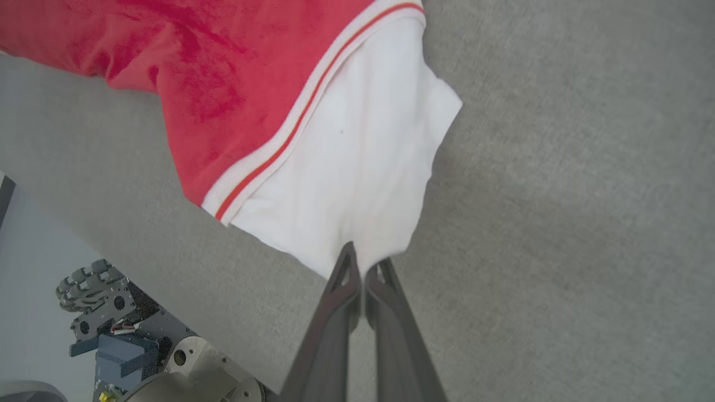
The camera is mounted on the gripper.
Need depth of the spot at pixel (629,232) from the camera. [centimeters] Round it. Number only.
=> 13
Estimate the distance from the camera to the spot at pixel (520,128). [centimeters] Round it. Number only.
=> 15
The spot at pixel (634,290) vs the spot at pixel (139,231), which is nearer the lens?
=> spot at pixel (634,290)
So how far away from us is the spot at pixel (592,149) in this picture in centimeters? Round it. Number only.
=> 14
